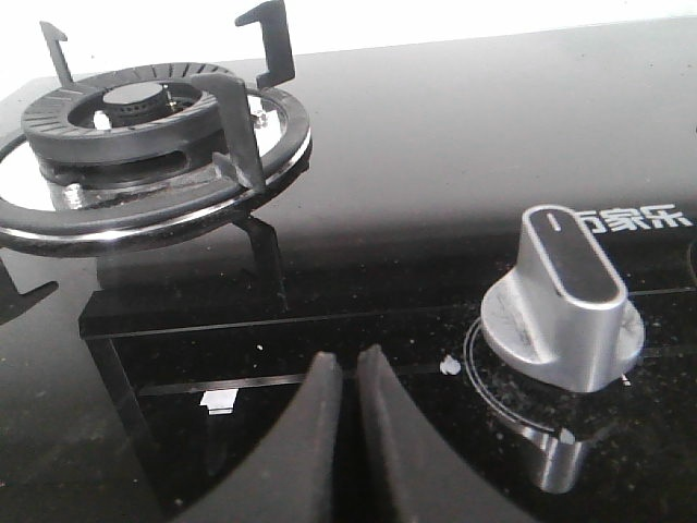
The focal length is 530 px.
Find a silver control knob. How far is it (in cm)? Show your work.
Location: (560, 320)
Edges: (536, 378), (599, 245)
Size in pixels = √((599 - 536)² + (378 - 245)²) = 147 px
True size ≈ 4.0 cm
Distance from the camera = focal length × true size / size in pixels = 530 × 4.0 / 147 = 14.4 cm
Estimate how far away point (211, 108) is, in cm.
29.3
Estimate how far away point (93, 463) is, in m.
0.152
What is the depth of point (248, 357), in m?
0.181
